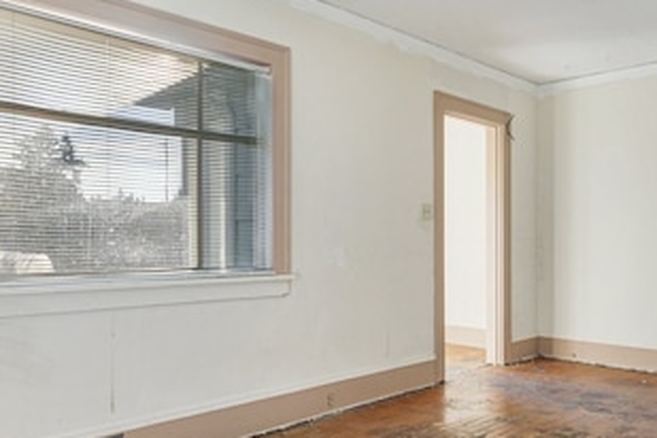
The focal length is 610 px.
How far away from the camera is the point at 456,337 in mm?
7184

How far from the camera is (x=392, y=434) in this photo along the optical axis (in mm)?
3825

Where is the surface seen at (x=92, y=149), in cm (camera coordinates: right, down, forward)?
(-123, -35, 323)

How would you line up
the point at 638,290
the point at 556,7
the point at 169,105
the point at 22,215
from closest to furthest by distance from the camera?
the point at 22,215 < the point at 169,105 < the point at 556,7 < the point at 638,290

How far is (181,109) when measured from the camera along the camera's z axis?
3632 millimetres

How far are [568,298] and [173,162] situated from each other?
4.40m

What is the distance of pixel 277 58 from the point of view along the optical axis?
401 centimetres

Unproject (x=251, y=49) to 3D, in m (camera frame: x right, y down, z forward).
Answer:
(-0.47, -1.05, 3.87)

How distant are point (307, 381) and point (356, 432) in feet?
1.58

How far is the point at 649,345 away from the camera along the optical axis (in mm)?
5603

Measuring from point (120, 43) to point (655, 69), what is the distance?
4.74 meters

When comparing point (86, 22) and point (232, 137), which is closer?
point (86, 22)

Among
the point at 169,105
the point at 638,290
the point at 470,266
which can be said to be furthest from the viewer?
the point at 470,266

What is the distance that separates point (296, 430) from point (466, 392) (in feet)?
5.43

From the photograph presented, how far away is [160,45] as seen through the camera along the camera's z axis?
3.54 m

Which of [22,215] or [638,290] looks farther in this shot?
[638,290]

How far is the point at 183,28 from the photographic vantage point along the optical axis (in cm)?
355

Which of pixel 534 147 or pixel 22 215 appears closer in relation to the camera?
pixel 22 215

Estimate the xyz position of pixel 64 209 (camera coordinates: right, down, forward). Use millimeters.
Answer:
(-1328, -42, 3120)

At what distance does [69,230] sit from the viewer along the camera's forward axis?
10.3 ft

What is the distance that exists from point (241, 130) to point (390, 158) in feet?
4.36

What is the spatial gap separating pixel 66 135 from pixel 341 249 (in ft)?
6.52

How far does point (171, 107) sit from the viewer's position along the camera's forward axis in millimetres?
3580
